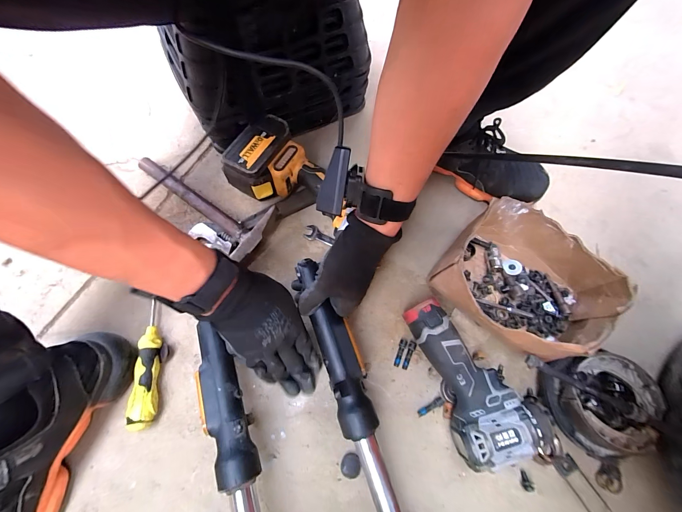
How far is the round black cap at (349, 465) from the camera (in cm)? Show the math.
Edges: (350, 451), (350, 479)
Real size across the view: about 3.4 cm
Size in the image = 479 - 451 = 28 px
Focal length: about 290 px
Depth = focal length * real size / size in the image = 290 * 3.4 / 28 = 35.2 cm
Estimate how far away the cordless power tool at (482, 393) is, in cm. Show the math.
Edges: (434, 299), (501, 467)
Real size across the view: about 23.3 cm
Size in the image = sqrt((501 - 434)^2 + (467 - 299)^2) = 181 px
Depth = focal length * real size / size in the image = 290 * 23.3 / 181 = 37.3 cm
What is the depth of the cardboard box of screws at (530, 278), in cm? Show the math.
Edges: (460, 233), (606, 340)
Real size across the view: about 25.0 cm
Size in the image = sqrt((606 - 460)^2 + (340 - 233)^2) = 181 px
Depth = focal length * real size / size in the image = 290 * 25.0 / 181 = 40.1 cm
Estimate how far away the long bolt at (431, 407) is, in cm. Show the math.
Edges: (416, 413), (444, 398)
Real size across the view: about 4.0 cm
Size in the image = sqrt((444 - 416)^2 + (413 - 398)^2) = 32 px
Depth = focal length * real size / size in the image = 290 * 4.0 / 32 = 36.2 cm
